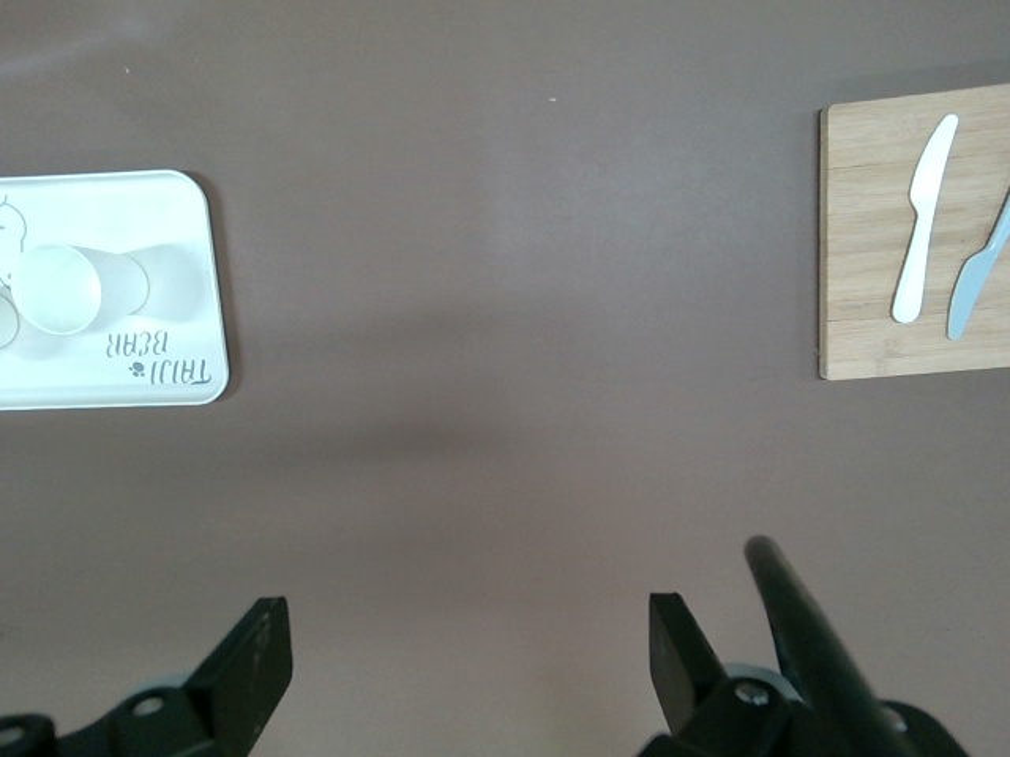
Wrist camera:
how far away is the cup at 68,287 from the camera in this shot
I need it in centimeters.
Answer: 52.1 cm
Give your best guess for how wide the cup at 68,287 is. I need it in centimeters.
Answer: 6.9 cm
